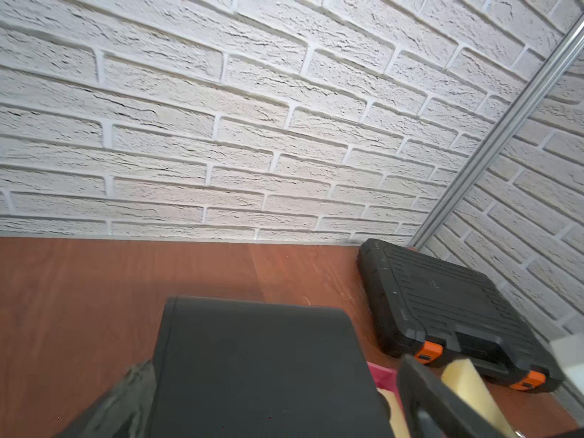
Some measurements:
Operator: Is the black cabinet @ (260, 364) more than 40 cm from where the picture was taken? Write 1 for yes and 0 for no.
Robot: 0
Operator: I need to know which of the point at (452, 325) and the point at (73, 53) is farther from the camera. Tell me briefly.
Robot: Farther: the point at (452, 325)
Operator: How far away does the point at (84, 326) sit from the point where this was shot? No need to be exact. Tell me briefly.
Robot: 34 cm or so.
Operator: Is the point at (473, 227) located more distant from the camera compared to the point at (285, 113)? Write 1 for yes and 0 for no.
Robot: 1
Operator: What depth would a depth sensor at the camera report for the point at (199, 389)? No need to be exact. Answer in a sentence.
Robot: The point at (199, 389) sits about 17 cm away.
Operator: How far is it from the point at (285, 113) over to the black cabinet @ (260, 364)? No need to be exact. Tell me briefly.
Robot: Around 41 cm.
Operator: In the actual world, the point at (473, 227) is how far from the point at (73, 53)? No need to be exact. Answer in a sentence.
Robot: They're about 95 cm apart.
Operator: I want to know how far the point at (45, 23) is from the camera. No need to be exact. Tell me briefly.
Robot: About 30 cm.
